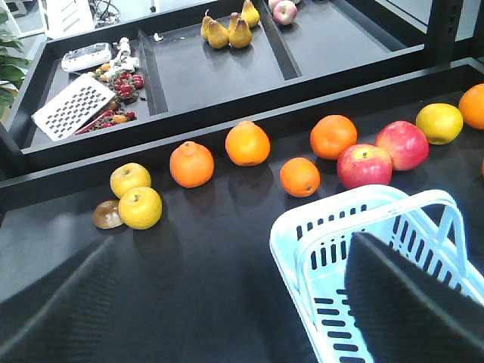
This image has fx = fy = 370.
The off-center distance of the basket from the gripper centerline is 8.0 centimeters to the right.
